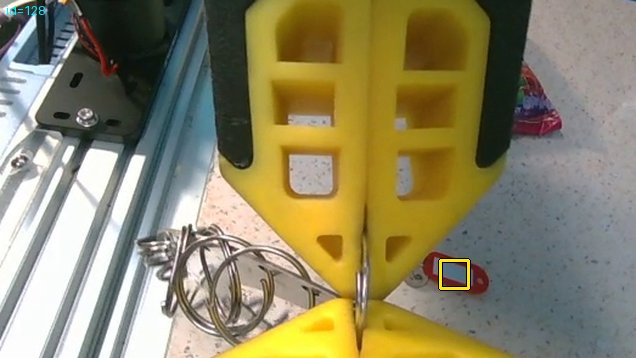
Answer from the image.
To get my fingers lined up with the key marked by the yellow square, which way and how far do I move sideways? Right: 68 mm.
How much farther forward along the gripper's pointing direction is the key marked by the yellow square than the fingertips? 190 mm.
